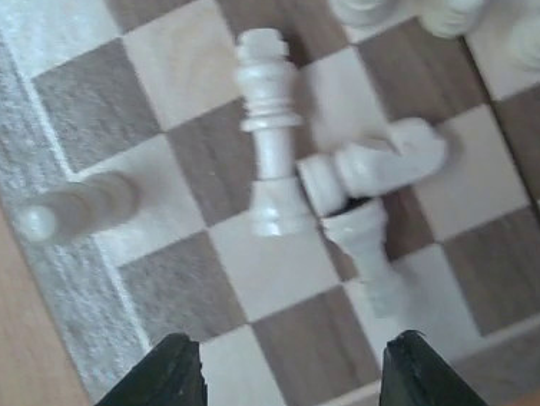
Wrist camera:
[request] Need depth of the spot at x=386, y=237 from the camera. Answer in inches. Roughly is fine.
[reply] 6 in.
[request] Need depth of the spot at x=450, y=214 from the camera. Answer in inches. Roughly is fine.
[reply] 6 in.
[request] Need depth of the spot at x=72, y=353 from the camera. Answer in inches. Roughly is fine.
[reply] 7 in.
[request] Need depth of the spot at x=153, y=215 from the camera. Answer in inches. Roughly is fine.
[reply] 7 in.
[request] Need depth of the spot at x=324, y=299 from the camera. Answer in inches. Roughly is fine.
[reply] 7 in.
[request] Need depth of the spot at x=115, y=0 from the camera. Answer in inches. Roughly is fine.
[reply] 6 in.
